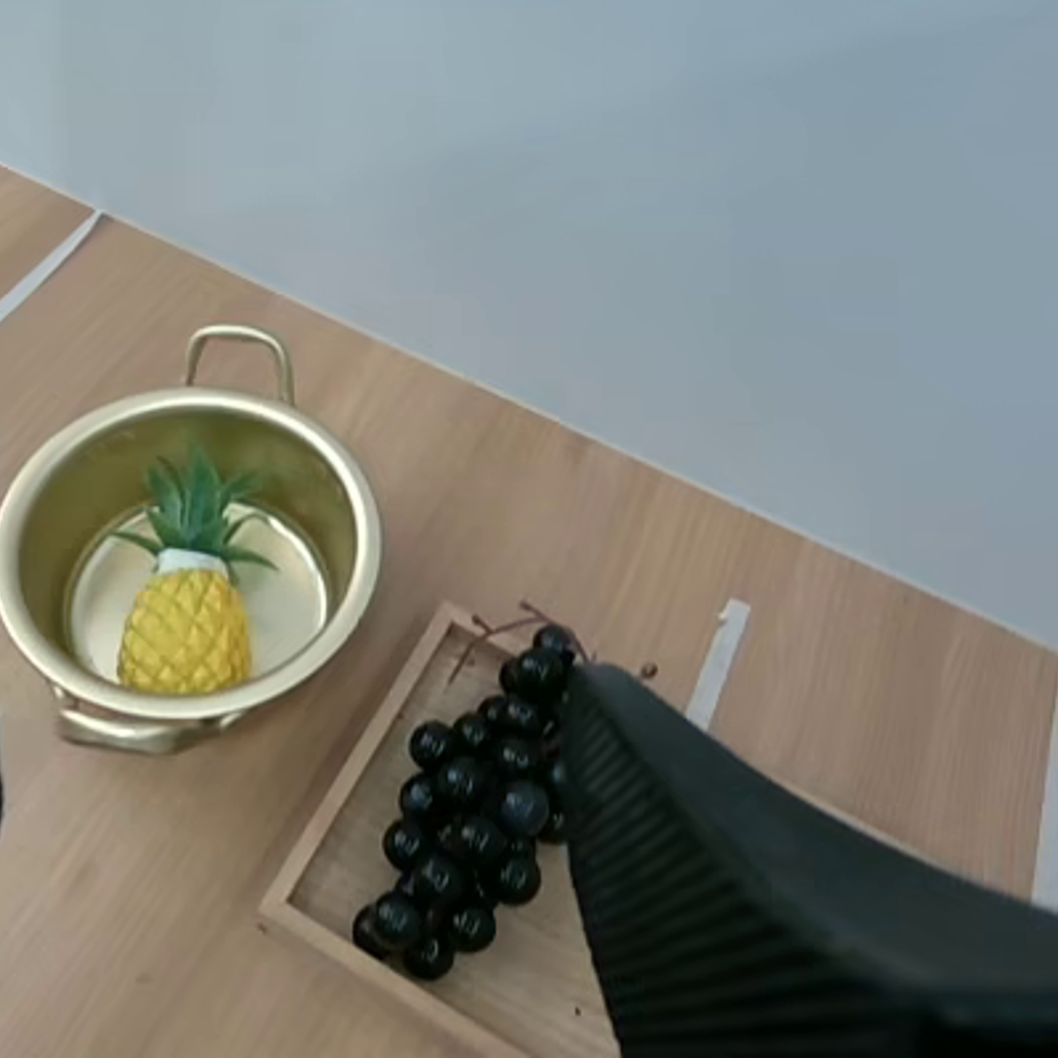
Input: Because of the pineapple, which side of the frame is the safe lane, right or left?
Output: Right
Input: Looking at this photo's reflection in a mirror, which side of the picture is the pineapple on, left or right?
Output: Right
